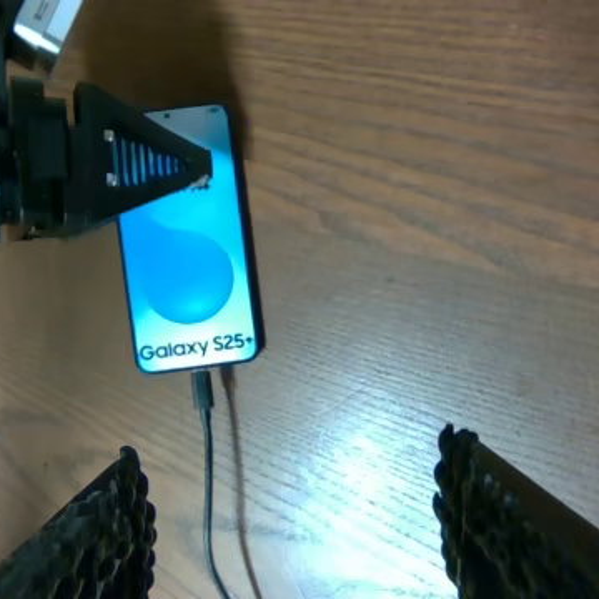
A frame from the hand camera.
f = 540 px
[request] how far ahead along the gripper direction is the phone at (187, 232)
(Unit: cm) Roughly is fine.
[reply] approximately 23 centimeters
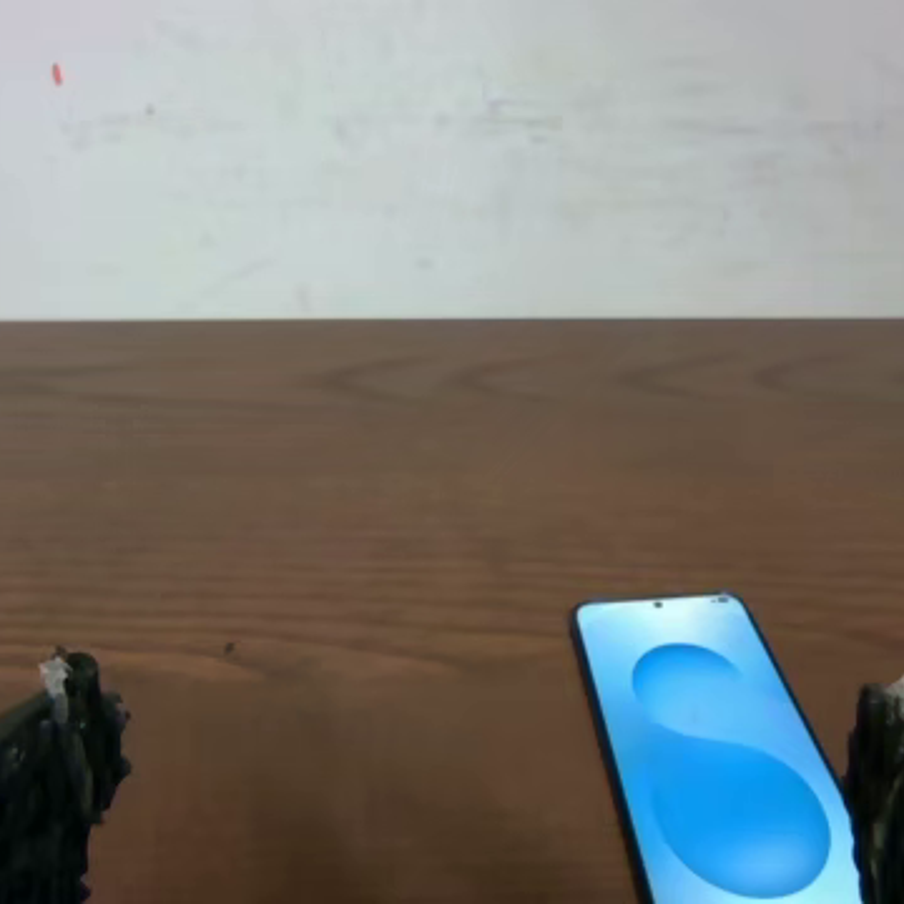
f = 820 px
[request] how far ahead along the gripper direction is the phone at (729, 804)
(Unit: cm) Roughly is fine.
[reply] approximately 12 centimeters
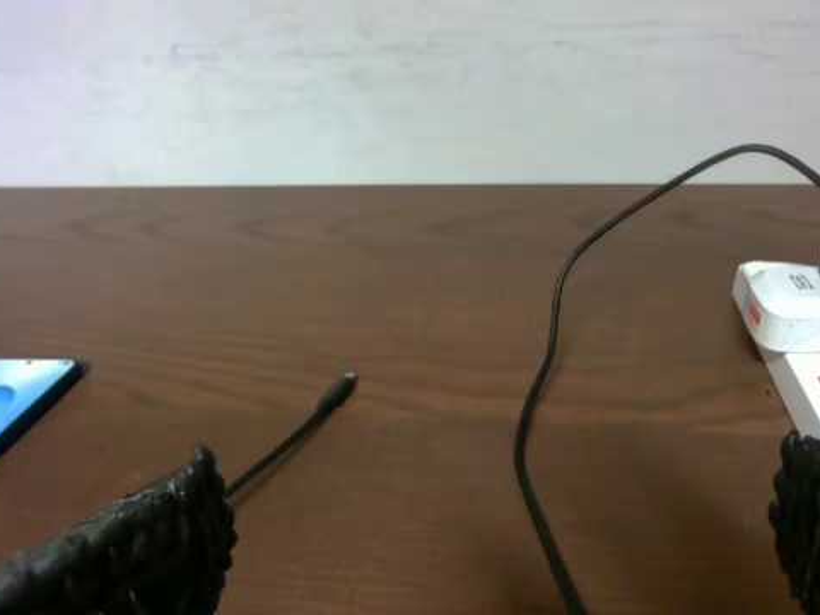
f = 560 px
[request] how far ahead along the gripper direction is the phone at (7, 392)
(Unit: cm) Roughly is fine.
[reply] approximately 22 centimeters
